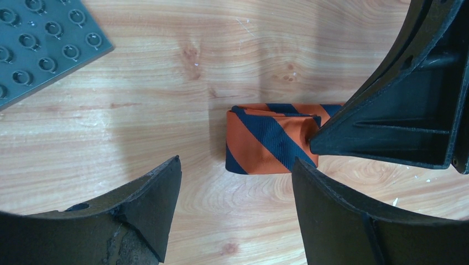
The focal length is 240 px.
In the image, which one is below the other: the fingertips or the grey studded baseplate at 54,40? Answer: In the image, the fingertips are below the grey studded baseplate at 54,40.
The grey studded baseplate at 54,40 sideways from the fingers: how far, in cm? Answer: The off-center distance of the grey studded baseplate at 54,40 from the gripper centerline is 11.6 cm left.
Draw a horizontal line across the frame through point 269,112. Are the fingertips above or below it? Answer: In the frame, the fingertips are below point 269,112.
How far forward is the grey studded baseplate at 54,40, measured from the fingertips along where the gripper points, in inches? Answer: The along-axis distance from the fingertips to the grey studded baseplate at 54,40 works out to 2.4 in.
